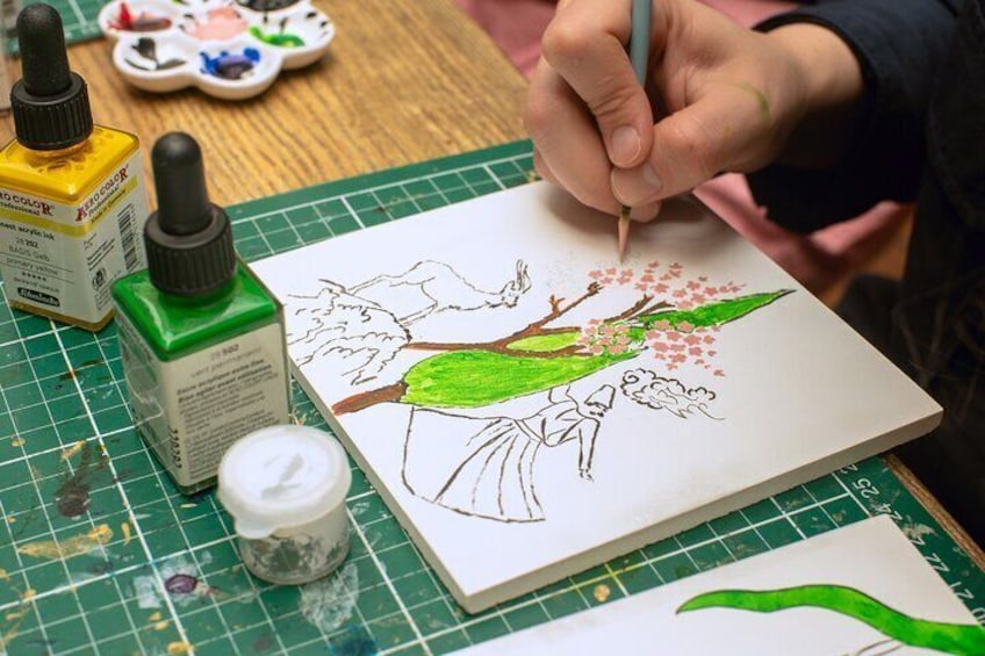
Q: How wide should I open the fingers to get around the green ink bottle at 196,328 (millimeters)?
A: 39
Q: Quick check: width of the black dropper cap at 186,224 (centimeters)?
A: 2.0
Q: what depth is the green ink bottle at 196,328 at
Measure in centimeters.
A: 44.2
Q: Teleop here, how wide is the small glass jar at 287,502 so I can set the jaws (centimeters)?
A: 2.9
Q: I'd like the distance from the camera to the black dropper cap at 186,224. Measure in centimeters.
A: 43.6
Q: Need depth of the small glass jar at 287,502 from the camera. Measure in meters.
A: 0.433
